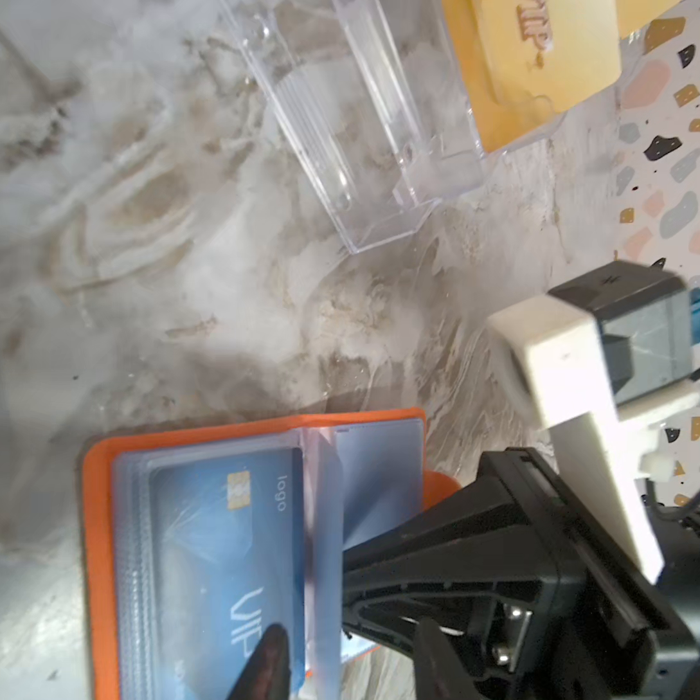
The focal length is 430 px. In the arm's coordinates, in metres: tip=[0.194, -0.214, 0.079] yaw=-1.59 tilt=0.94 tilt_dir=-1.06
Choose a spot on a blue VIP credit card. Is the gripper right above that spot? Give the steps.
Blue VIP credit card: pixel (228, 503)
Going straight down, the gripper lands at: (196, 576)
Gap right in the picture ≈ 0.011 m
Gap up in the picture ≈ 0.019 m
Picture right, in the arm's axes = (cos(yaw), sin(yaw)) = (cos(-1.59), sin(-1.59)) = (-0.019, -1.000)
Picture up, in the arm's axes = (-sin(yaw), cos(yaw)) = (1.000, -0.019)
Move = gap right × picture right + gap up × picture up = 0.011 × (-0.019, -1.000) + 0.019 × (1.000, -0.019) = (0.019, -0.011) m
Goal = tip + move = (0.194, -0.214) + (0.019, -0.011) = (0.213, -0.225) m
Distance to move = √(0.019² + (-0.011)²) = 0.022 m
Lined up (within 0.02 m)? 0.022 ≥ 0.02, so no
